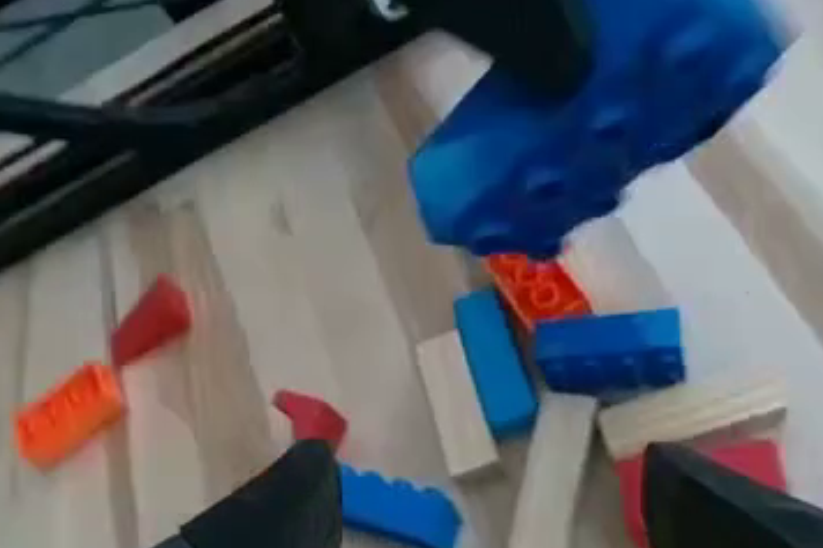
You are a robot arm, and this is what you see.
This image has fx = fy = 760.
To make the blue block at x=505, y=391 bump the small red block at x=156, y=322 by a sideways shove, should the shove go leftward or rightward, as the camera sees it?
Leftward
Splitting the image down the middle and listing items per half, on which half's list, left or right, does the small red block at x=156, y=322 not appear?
Right
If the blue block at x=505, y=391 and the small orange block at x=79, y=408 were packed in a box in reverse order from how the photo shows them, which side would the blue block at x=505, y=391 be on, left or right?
Left
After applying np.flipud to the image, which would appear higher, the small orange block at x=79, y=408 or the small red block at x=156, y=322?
The small orange block
